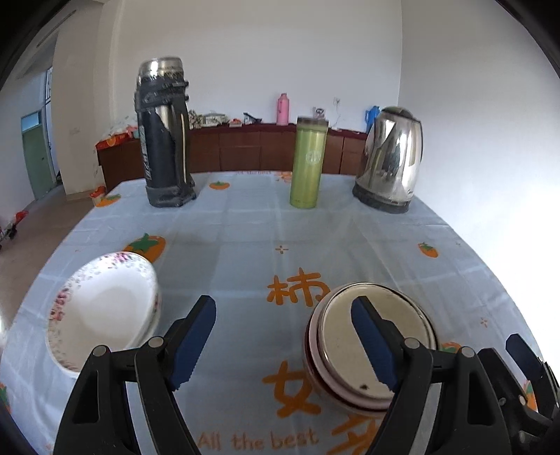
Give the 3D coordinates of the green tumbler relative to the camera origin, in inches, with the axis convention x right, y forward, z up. (2.2, 14.0, 8.0)
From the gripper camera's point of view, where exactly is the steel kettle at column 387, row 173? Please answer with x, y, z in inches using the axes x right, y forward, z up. (9.7, 17.4, 6.2)
